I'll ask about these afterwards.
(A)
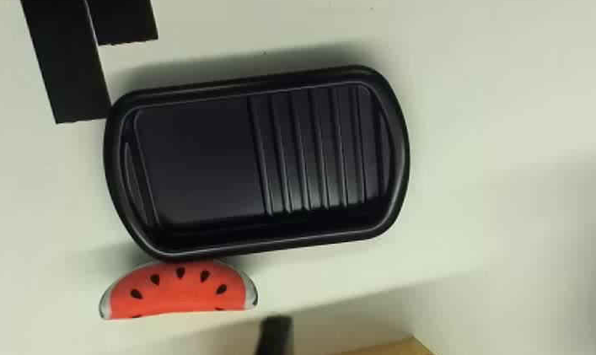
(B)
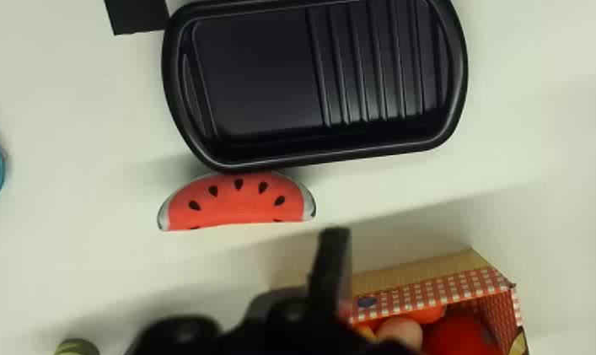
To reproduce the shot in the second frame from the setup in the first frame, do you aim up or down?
down

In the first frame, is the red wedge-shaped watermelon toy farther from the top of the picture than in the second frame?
yes

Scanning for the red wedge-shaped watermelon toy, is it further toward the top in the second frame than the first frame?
yes

